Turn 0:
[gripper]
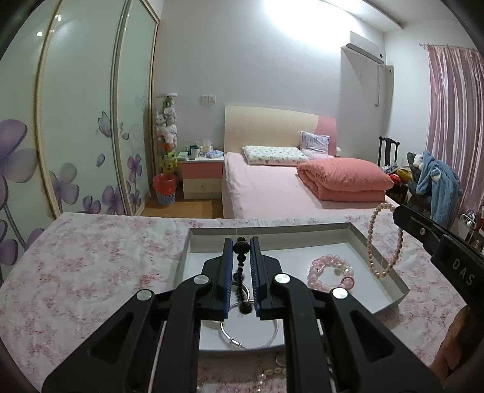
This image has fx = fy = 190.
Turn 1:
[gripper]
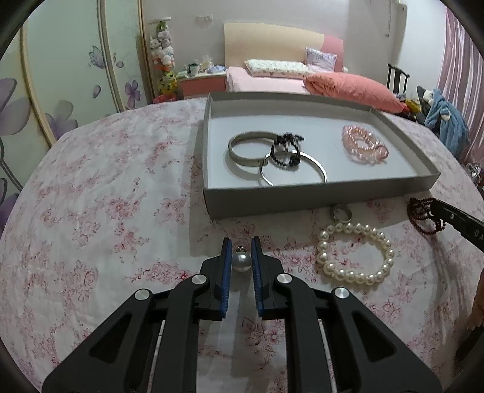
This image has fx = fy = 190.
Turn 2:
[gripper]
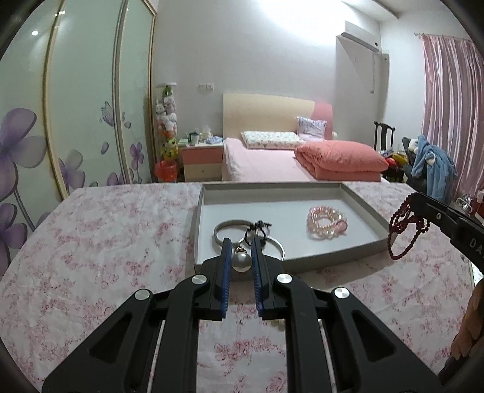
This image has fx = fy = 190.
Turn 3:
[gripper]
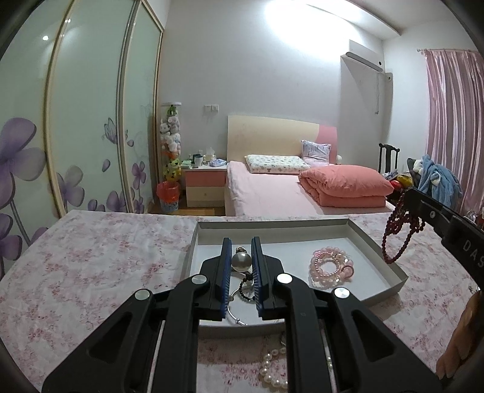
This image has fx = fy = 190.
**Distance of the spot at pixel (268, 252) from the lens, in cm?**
32 cm

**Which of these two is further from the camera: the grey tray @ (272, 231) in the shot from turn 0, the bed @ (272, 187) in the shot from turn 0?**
the bed

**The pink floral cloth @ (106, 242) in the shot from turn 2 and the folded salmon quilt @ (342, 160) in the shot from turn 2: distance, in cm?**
139 cm

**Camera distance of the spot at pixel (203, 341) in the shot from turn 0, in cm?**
16 cm

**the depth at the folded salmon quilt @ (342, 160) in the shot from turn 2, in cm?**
120 cm

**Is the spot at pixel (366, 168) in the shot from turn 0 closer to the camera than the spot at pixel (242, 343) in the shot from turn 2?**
nope

